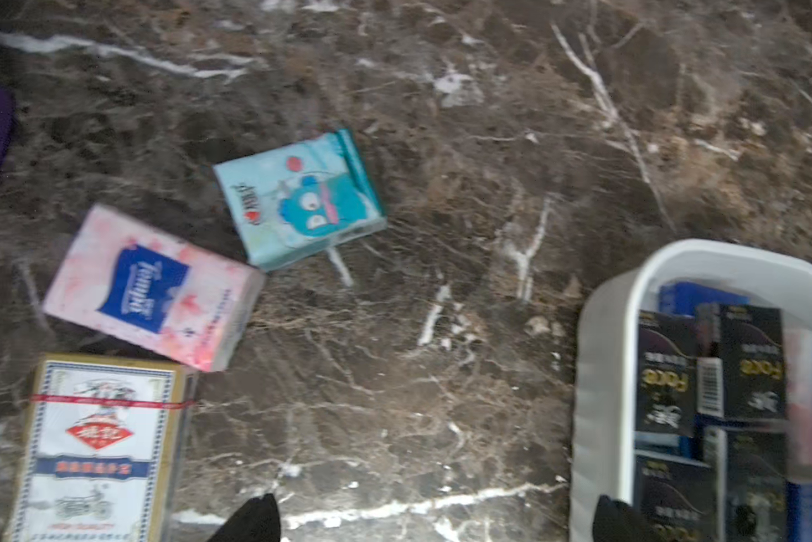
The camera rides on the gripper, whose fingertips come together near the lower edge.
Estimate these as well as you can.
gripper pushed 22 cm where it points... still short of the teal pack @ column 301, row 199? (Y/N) N
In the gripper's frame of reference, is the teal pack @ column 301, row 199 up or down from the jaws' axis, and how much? It's 4.8 cm up in the gripper's frame.
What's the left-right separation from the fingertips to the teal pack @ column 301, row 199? Something like 7.3 cm to the left.
